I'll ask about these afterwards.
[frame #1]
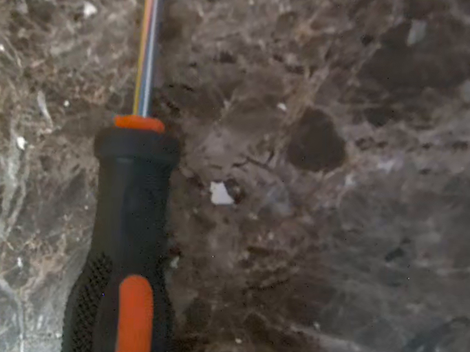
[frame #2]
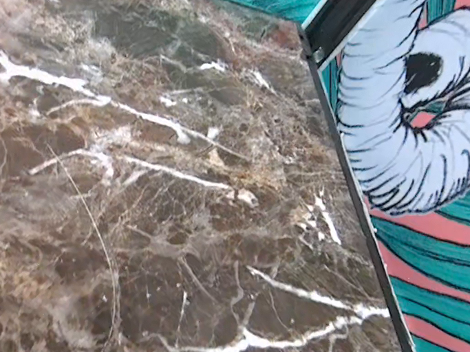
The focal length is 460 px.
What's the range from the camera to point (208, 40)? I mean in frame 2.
roughly 426 mm
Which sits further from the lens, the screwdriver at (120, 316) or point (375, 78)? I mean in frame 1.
point (375, 78)
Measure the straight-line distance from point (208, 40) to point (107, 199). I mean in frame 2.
roughly 196 mm
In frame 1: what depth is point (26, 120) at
roughly 141 mm
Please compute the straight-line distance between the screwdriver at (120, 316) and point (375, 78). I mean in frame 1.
roughly 93 mm
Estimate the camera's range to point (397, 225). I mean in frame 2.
roughly 466 mm
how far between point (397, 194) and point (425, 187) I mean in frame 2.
roughly 26 mm
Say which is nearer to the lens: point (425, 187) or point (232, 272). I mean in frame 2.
point (232, 272)
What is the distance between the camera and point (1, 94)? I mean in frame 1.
roughly 141 mm
